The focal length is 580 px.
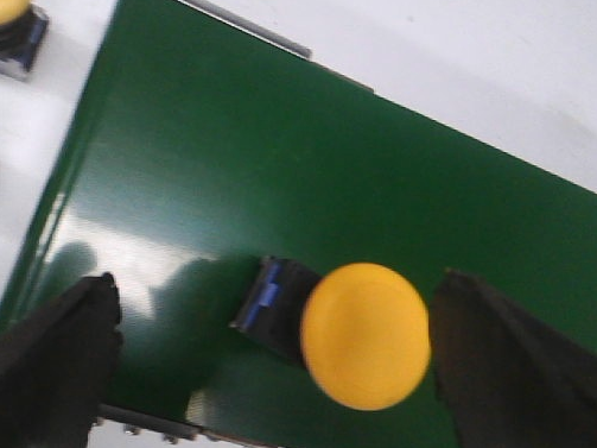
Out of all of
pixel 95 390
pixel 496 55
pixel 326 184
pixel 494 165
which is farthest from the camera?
pixel 496 55

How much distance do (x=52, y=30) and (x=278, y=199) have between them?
0.461ft

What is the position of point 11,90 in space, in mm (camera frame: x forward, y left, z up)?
(261, 132, 61)

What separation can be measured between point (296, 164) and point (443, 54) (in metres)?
0.165

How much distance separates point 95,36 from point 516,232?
221mm

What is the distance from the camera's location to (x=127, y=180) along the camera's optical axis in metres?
0.212

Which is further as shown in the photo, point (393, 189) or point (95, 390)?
point (393, 189)

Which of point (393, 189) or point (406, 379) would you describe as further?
point (393, 189)

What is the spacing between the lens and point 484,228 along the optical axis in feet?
0.881

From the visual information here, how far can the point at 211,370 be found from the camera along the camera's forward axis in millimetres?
220

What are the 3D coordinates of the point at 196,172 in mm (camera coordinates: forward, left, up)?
(222, 39, 20)

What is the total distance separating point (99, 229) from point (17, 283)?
32 millimetres

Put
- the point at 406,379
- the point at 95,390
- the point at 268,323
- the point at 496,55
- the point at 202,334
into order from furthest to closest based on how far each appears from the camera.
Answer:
the point at 496,55 → the point at 202,334 → the point at 268,323 → the point at 406,379 → the point at 95,390

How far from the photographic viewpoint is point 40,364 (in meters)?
0.088

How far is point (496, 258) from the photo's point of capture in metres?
0.270

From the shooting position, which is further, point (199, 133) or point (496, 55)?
point (496, 55)

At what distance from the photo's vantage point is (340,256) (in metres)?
0.242

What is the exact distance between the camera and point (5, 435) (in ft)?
0.255

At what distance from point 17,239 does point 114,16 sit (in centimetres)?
11.1

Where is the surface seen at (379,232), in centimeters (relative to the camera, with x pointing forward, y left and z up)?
(24.9, -3.4, -0.3)

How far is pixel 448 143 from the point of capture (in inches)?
10.39

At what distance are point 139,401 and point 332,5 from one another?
0.232 metres

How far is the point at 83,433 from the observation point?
0.357ft
